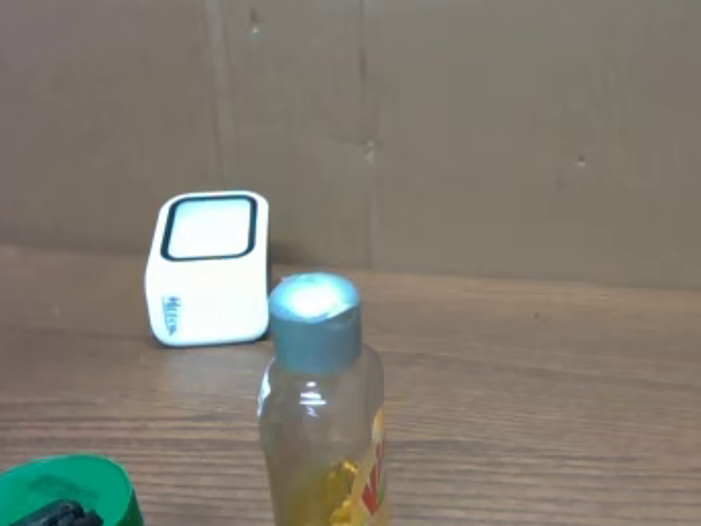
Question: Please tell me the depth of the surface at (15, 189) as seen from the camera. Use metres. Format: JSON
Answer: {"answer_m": 0.757}

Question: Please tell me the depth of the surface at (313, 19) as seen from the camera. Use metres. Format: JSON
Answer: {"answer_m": 0.592}

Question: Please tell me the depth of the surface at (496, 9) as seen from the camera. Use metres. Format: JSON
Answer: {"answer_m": 0.543}

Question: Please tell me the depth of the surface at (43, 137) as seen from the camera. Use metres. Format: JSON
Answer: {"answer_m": 0.721}

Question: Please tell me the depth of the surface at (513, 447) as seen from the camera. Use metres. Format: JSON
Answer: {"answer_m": 0.390}

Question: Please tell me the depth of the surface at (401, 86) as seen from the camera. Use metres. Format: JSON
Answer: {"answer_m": 0.590}

